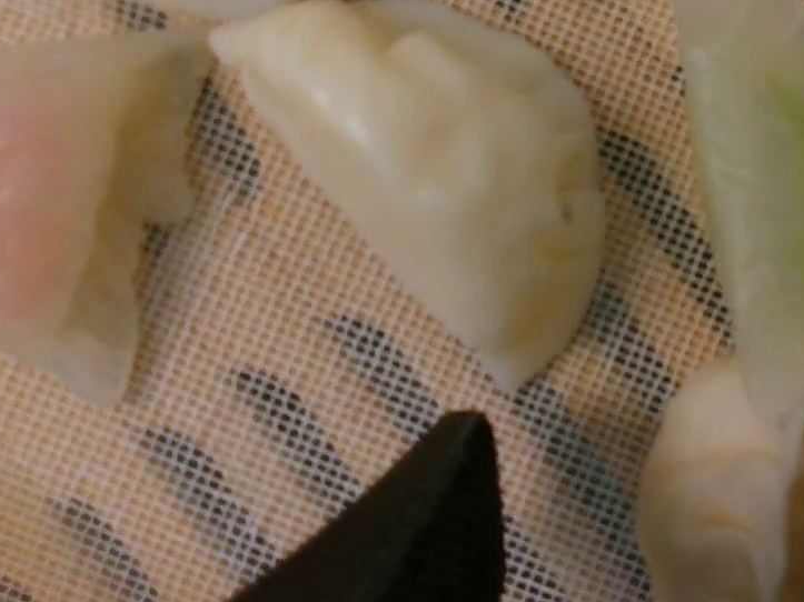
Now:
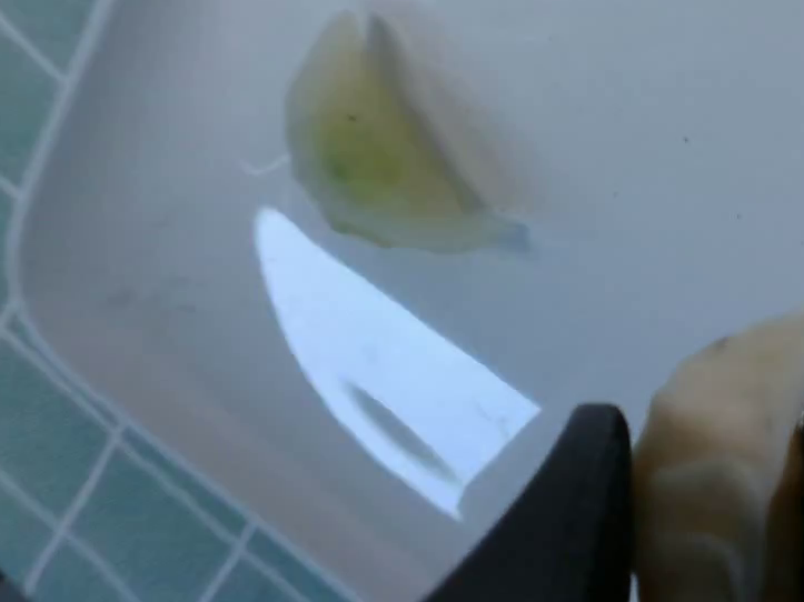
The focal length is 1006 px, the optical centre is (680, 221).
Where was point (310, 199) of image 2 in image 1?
out of view
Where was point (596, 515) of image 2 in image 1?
on the gripper
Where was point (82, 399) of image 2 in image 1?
out of view
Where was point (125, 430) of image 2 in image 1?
out of view
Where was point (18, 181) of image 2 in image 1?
out of view
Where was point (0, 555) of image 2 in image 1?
out of view
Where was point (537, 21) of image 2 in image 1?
out of view
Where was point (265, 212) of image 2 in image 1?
out of view
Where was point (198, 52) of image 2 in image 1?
out of view
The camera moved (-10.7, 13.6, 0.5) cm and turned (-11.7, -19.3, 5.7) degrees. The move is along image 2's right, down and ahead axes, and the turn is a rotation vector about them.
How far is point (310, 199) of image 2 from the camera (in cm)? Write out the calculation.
Same point in image 1: out of view, so can't triangulate
Depth by eye ≈ 24.5 cm
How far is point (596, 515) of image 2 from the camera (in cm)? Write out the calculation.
Same point in image 1: it moves with the camera, so can't triangulate
Depth by eye ≈ 9.0 cm
